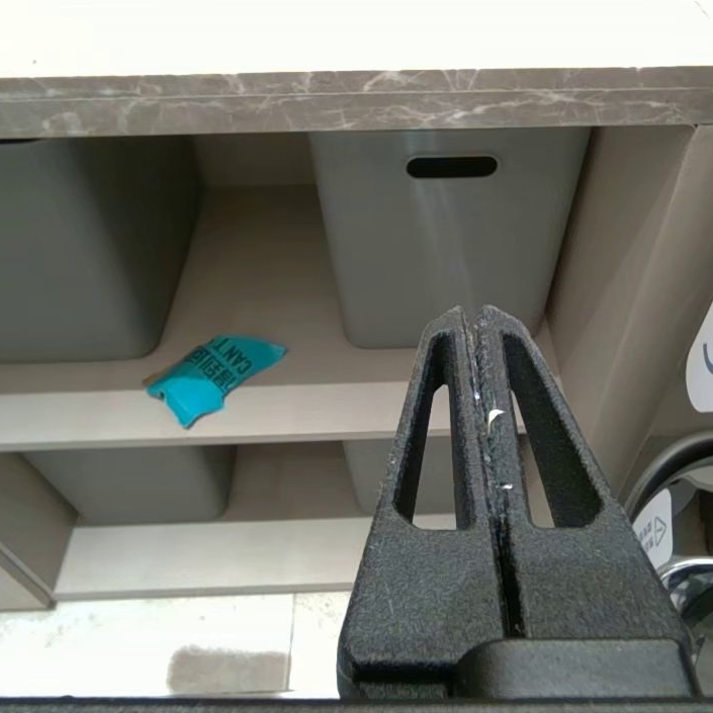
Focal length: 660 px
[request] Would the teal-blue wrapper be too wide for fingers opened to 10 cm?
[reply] No.
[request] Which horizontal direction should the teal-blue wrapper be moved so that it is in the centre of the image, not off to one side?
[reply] Right.
